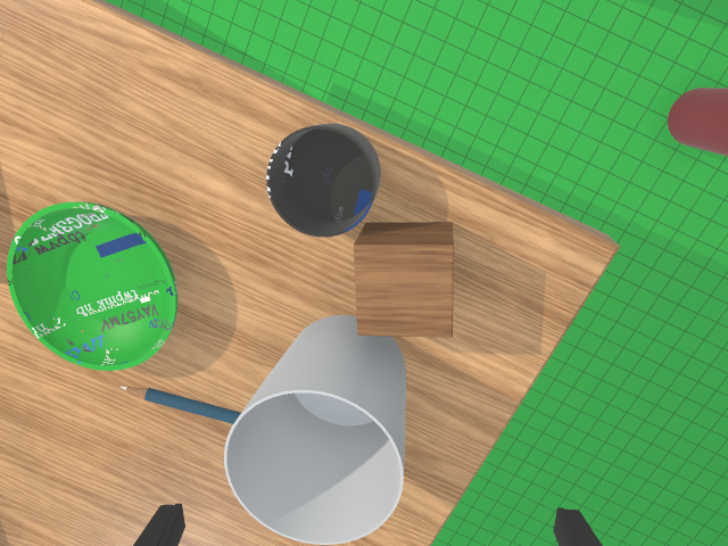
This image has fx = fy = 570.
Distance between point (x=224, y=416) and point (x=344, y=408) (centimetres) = 7.7
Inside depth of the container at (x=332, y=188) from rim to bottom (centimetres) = 2.6
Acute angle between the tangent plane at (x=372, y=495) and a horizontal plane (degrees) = 87
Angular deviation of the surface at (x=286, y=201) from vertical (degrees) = 2
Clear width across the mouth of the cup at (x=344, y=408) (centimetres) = 8.0
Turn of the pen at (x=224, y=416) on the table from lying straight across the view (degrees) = 12
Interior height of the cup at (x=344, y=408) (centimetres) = 9.1
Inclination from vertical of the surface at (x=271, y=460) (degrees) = 3
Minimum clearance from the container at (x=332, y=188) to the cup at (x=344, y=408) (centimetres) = 5.4
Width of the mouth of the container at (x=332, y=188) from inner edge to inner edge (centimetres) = 5.2
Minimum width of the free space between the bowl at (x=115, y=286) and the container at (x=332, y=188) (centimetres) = 7.3
